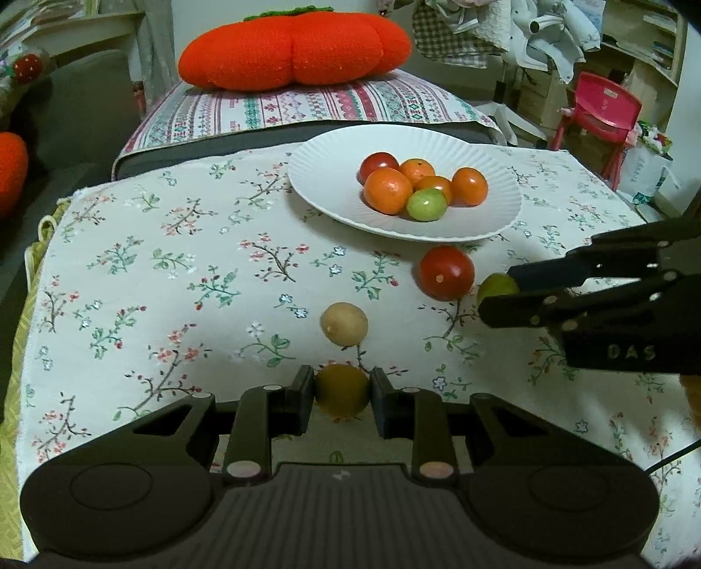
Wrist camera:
From the look of it, the spot at pixel (192, 144) is 329 millimetres from the camera.
The range from the camera to the spot at pixel (304, 383) is 121 millimetres.
Measured point to point, the spot at pixel (192, 144) and the spot at pixel (304, 383) are 342 millimetres apart.
In the real scene, the spot at pixel (582, 227) and the spot at pixel (245, 275) are separated by 369 millimetres, point to point.
Along the depth axis, the spot at pixel (192, 105) lies beyond the spot at pixel (245, 275) by 130 millimetres.
